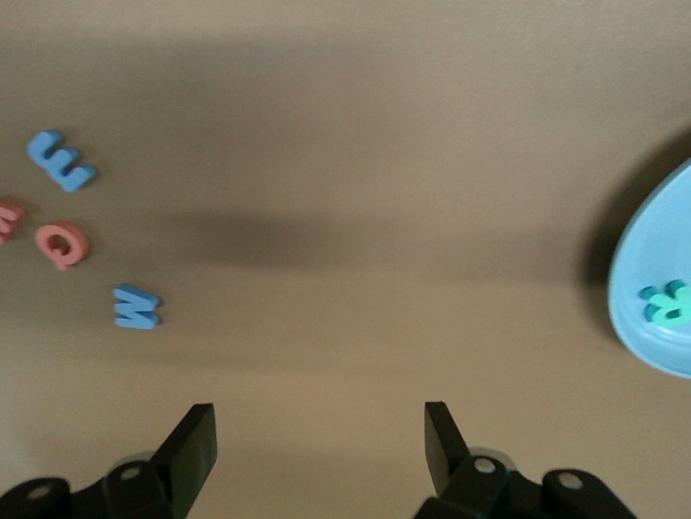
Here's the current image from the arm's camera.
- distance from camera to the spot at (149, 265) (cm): 31.5
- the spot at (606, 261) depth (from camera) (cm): 28.6
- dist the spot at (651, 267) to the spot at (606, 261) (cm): 2.8
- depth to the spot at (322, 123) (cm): 25.3
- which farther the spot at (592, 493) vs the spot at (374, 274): spot at (374, 274)
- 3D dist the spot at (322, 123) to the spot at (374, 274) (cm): 11.2
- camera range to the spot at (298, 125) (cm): 25.5
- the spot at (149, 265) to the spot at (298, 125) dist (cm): 15.9
